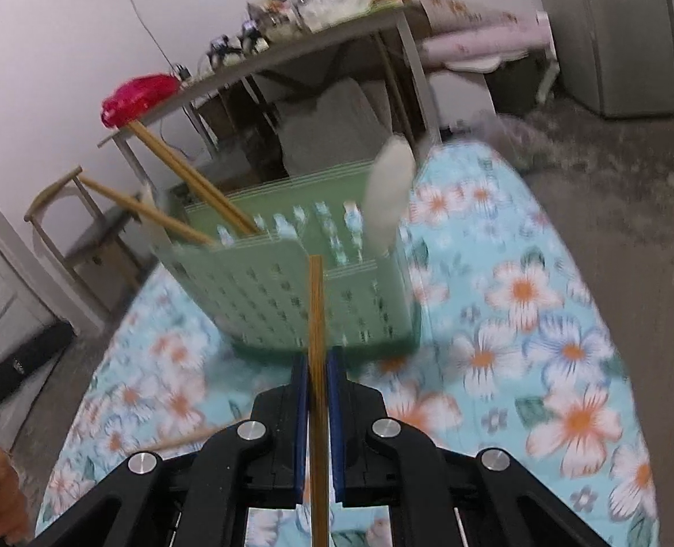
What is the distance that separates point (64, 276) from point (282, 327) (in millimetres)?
1595

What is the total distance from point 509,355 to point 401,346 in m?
0.09

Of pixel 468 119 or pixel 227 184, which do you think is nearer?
pixel 227 184

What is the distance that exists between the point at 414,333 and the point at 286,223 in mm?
134

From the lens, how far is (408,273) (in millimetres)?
274

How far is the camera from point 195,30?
1833 millimetres

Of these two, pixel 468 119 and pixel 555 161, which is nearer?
pixel 555 161

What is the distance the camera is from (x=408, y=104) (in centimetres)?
161.9

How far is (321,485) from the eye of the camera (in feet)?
0.33

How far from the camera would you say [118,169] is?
5.385 feet

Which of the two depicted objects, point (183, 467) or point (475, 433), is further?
point (475, 433)

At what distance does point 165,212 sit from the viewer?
0.23 meters

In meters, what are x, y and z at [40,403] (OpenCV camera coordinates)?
(-1.451, 0.649, 1.200)

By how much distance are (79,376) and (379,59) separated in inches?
84.90

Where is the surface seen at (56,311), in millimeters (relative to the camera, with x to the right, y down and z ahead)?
(-1464, 200, 1419)

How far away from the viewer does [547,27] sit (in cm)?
132.1

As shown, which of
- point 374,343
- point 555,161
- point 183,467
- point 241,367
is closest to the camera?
point 183,467

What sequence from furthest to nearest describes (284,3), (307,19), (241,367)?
(284,3), (307,19), (241,367)

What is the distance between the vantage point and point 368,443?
0.08 meters

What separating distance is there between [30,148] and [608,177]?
2.50m

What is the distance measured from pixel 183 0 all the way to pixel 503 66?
6.663ft

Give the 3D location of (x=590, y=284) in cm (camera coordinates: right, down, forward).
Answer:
(69.3, 2.9, 78.6)

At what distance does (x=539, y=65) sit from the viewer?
4.859 feet
